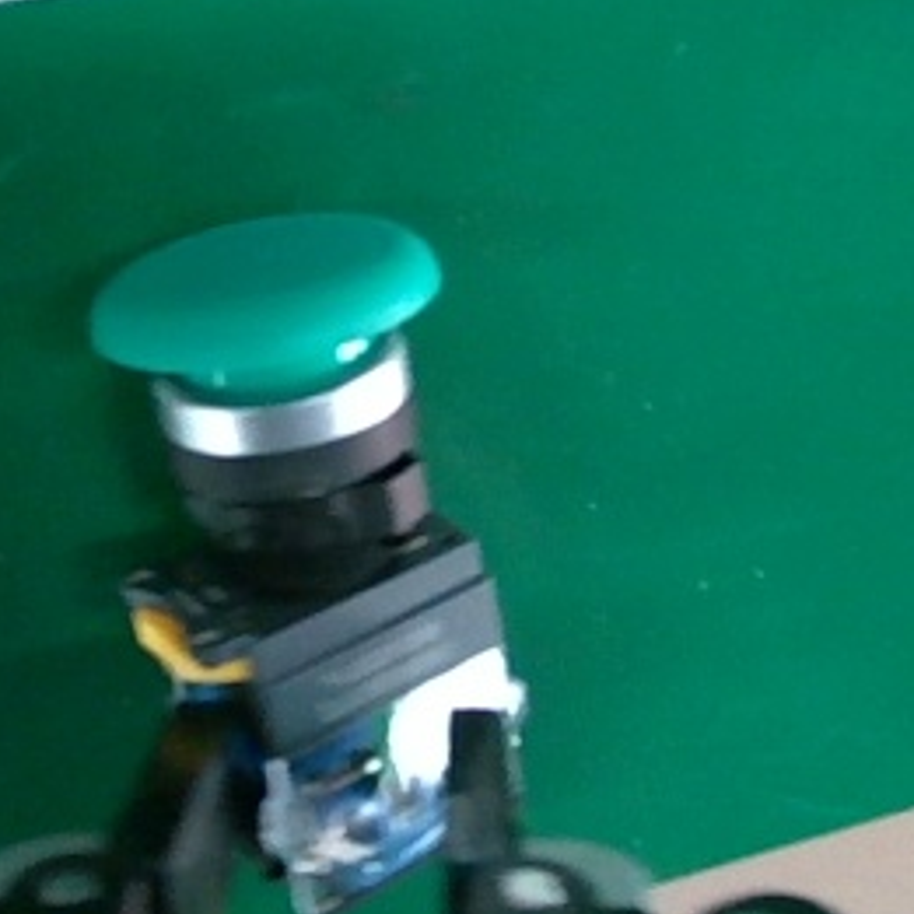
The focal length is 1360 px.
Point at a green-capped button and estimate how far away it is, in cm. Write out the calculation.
Position in the image: (267, 309)
Edge pixels: (92, 308), (418, 308)
Apparent size = 418 - 92 = 326 px
Physical size ≈ 3.7 cm
Depth = focal length · physical size / apparent size = 1360 · 3.7 / 326 = 15.4 cm
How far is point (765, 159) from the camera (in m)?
0.179
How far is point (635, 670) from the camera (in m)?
0.198
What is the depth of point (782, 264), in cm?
18.4
